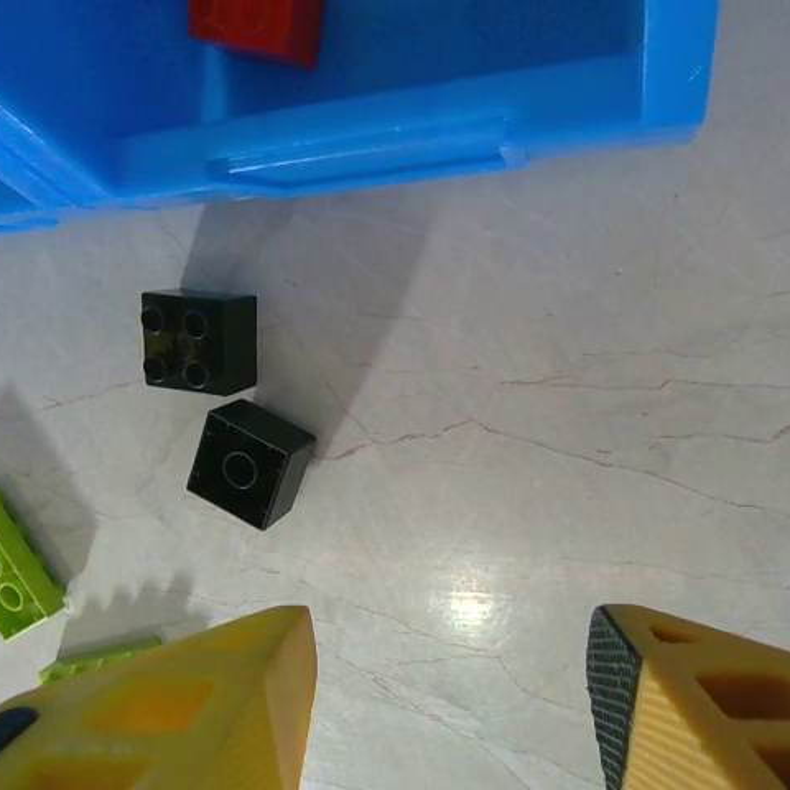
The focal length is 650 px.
I want to touch the blue tray seen at (86, 102). How should I move, in my own frame (centimetres)? Answer: 8.8 cm left, 6.8 cm up and 10.1 cm forward
Is my end effector aligned on the red lego seen at (280, 28) inside 5 cm? Answer yes or no. Answer: No
how far is the black cube seen at (250, 460) off the gripper centerline, left or right (centimetres)? Answer: 6.5 cm left
Measured only along the gripper's pointing direction, how far away from the fingertips is the red lego seen at (280, 28) (centimetres)? Answer: ~13.7 cm
Project the fingertip-to-black cube seen at (250, 460) vector onto the approach axis: how long is it (centimetres)? Answer: ~11.3 cm
